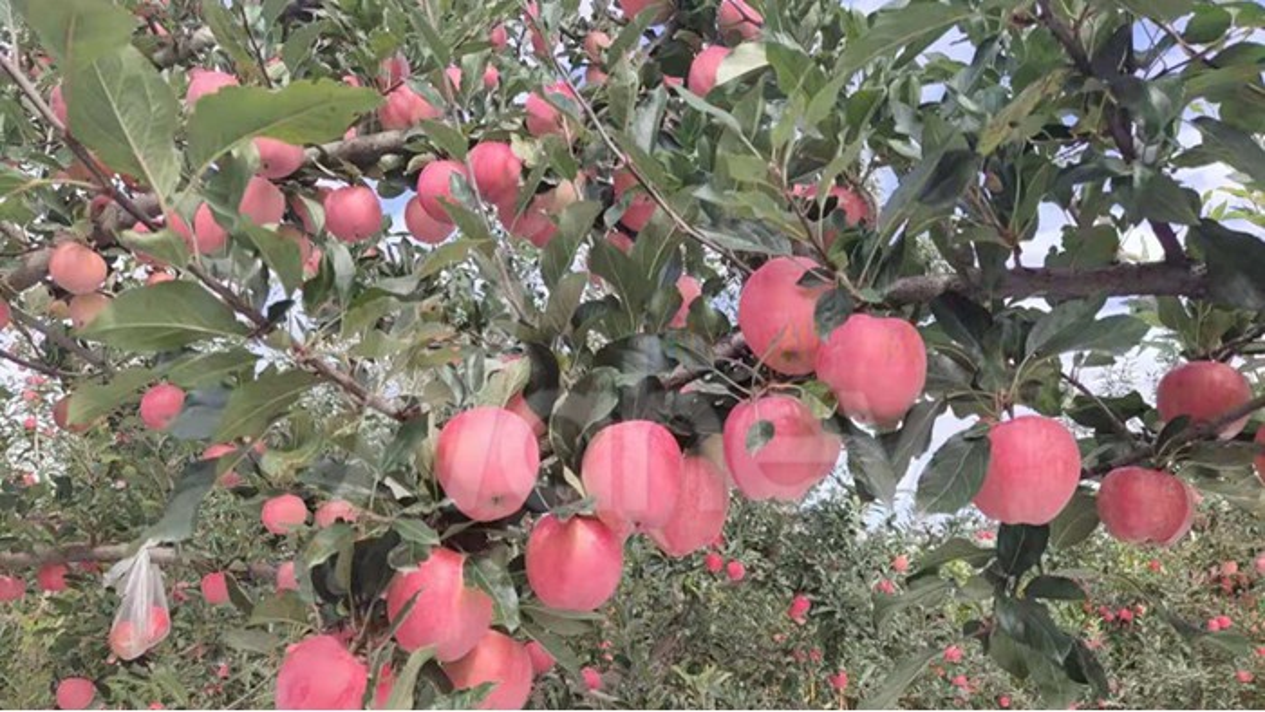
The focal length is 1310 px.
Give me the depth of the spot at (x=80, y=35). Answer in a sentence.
The distance from the camera to the spot at (x=80, y=35) is 59.5 cm.
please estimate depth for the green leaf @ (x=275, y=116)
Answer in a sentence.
The estimated depth of the green leaf @ (x=275, y=116) from the camera is 63.2 cm.
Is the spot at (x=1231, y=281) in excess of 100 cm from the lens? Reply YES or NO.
NO
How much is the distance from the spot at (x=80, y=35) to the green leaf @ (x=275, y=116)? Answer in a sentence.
The direct distance between the spot at (x=80, y=35) and the green leaf @ (x=275, y=116) works out to 9.2 cm.
